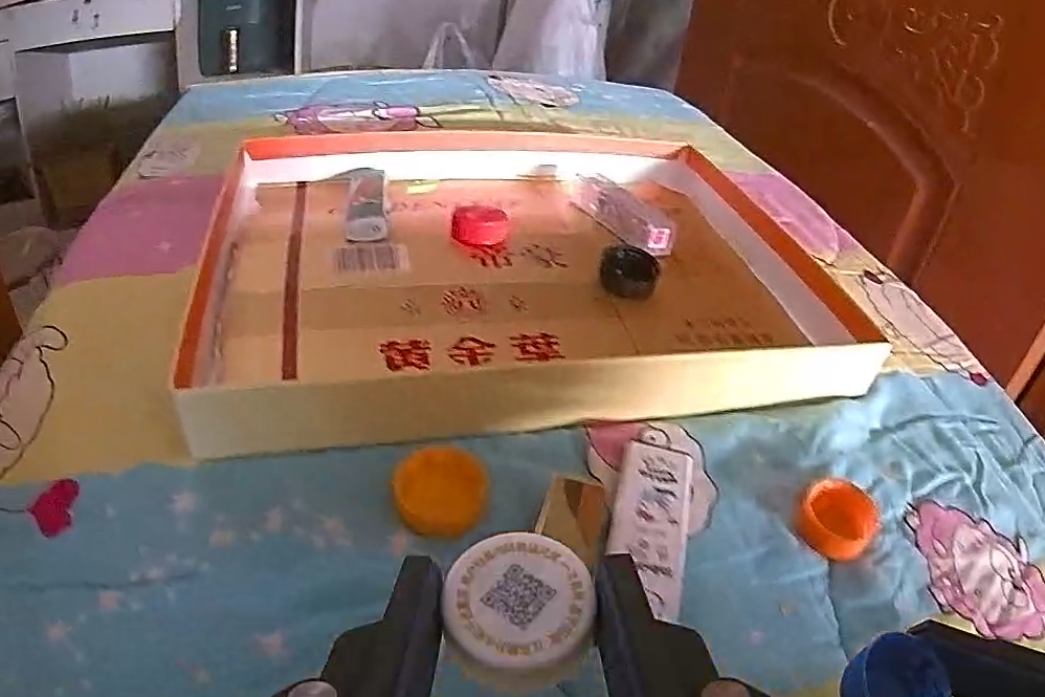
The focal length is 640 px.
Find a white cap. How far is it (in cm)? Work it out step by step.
Pixel: (518, 604)
Endpoints: (518, 532), (518, 689)
Size in the image = 689 - 532 = 157 px
Physical size ~ 3.0 cm
Depth = focal length * physical size / size in the image = 640 * 3.0 / 157 = 12.2 cm
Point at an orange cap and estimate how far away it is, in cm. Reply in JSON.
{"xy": [832, 515], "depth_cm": 21.7}
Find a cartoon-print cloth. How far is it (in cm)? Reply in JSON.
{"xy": [106, 575], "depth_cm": 16.6}
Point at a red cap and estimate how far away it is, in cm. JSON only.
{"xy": [477, 225], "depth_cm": 31.5}
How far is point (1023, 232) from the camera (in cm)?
48.6
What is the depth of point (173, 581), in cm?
17.1
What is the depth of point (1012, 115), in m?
0.463
